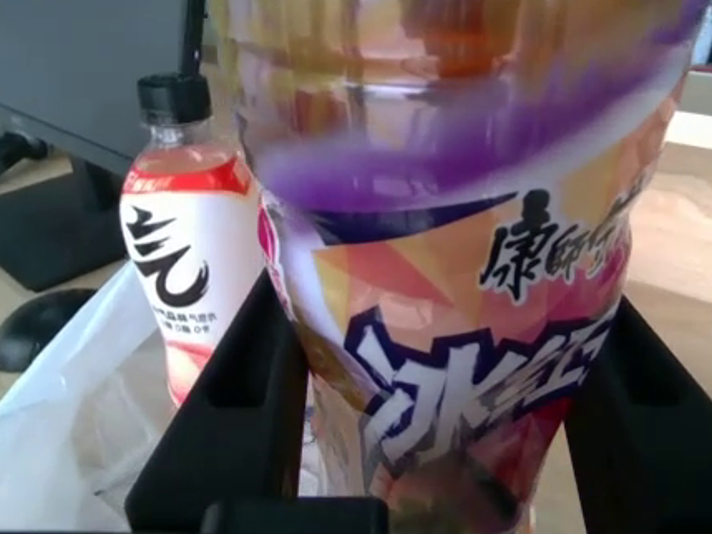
[request] Estimate depth: pixel (108,62). No need to be exact.
[reply] 0.43m
[request] Given pixel (435,486) and pixel (135,32), return the one farther from the camera.
[reply] pixel (135,32)
[request] Work out which of pixel (17,486) and pixel (377,309) is closer to the camera.
[reply] pixel (377,309)
[request] How far from the camera would you say pixel (65,138) is? No need to be exact.
[reply] 0.50m
[request] Say the depth of pixel (503,214). No need to be exact.
[reply] 0.06m
[request] Distance from pixel (503,214) to pixel (377,309)? No need to be exact.
[reply] 0.02m
